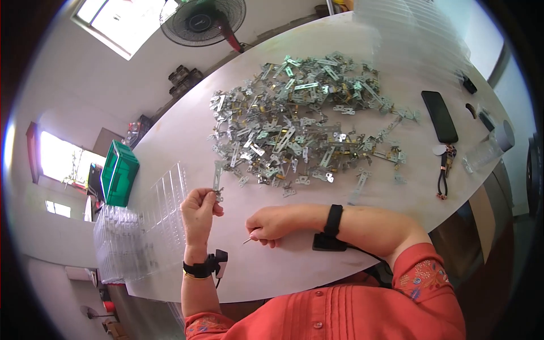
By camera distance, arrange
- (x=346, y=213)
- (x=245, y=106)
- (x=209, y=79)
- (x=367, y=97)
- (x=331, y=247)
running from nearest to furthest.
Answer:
(x=346, y=213) < (x=331, y=247) < (x=367, y=97) < (x=245, y=106) < (x=209, y=79)

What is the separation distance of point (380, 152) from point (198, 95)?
0.753 meters

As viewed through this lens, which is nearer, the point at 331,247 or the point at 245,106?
the point at 331,247

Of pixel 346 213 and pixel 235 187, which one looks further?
pixel 235 187

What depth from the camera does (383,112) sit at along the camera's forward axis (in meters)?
0.367

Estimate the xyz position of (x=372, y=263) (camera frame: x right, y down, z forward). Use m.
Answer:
(0.215, 0.191, 0.308)

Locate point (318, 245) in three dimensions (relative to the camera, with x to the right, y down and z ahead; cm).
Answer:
(8.7, 13.8, 32.6)

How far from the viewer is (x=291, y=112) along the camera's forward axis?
0.440 metres

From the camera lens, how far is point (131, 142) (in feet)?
6.952

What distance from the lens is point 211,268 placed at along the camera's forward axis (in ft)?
1.104

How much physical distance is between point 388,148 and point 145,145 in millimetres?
1075

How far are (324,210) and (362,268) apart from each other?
180 mm

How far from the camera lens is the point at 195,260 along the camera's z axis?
30.0 cm

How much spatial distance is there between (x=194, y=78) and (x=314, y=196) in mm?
2578

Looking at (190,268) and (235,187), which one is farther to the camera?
(235,187)

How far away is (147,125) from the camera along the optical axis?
2397mm

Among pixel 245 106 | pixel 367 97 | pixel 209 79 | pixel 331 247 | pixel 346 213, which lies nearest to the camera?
pixel 346 213

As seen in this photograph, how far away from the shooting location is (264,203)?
1.423 ft

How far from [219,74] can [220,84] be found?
0.277 ft

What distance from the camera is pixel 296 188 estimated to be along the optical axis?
1.350ft

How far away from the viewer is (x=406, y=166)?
0.305 m

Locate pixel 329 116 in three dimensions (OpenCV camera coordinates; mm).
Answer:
(139, -155, 416)

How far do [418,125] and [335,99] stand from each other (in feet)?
0.794
